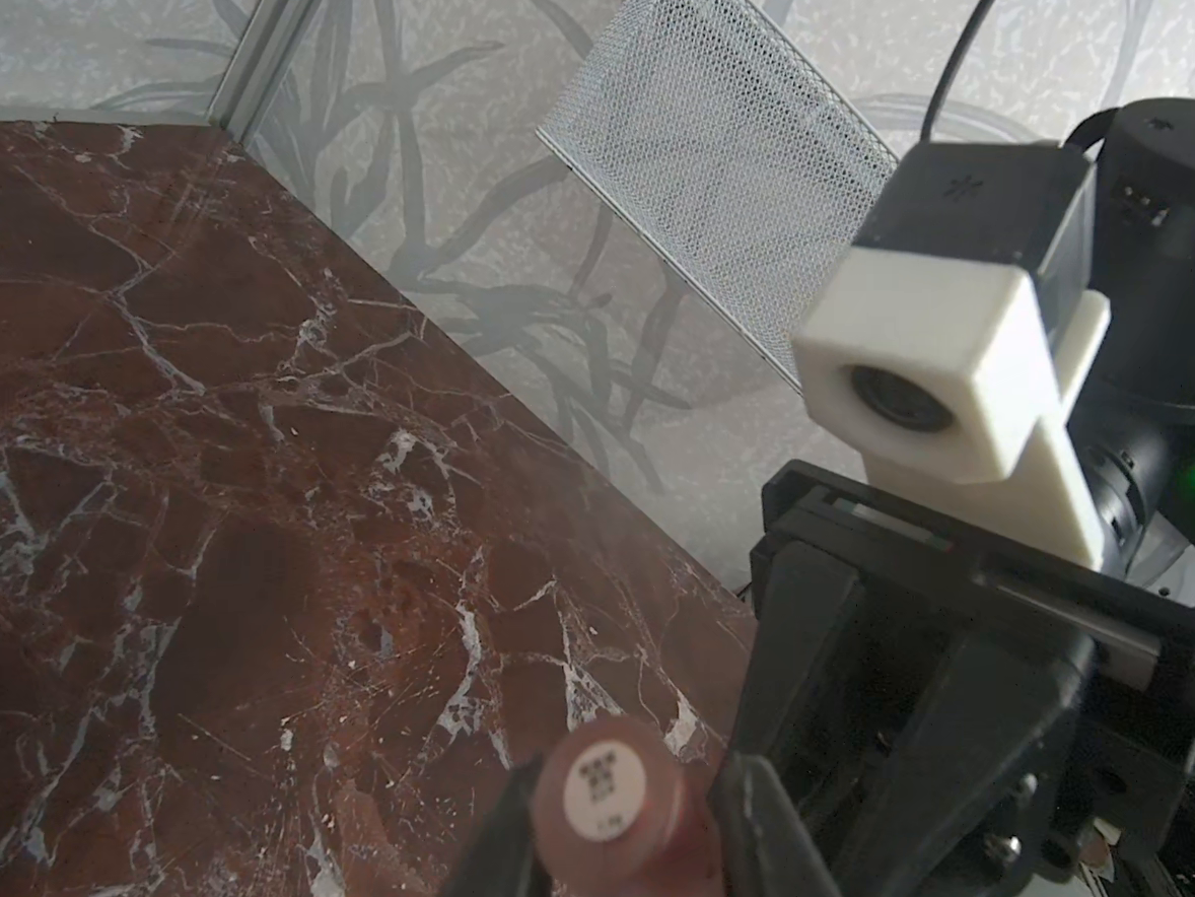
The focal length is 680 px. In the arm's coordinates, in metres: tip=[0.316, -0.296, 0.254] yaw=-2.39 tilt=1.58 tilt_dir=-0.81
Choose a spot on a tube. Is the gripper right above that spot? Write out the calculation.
Tube: pixel (607, 779)
Spot straight below the gripper: below the picture
Offset right in the picture ≈ -0.012 m
Offset up in the picture ≈ -0.010 m (measured parallel to the ground, though from here the point appears above the landing spot)
Picture right, in the arm's axes = (cos(yaw), sin(yaw)) = (cos(-2.39), sin(-2.39)) = (-0.731, -0.683)
Picture up, in the arm's axes = (-sin(yaw), cos(yaw)) = (0.683, -0.731)
Move = offset right × picture right + offset up × picture up = -0.012 × (-0.731, -0.683) + (-0.010) × (0.683, -0.731) = (0.002, 0.016) m
Goal = tip + move = (0.316, -0.296) + (0.002, 0.016) = (0.318, -0.280) m
Length of the move = √(0.002² + 0.016²) = 0.016 m
Lined up (within 0.02 m)? 0.016 < 0.02, so yes
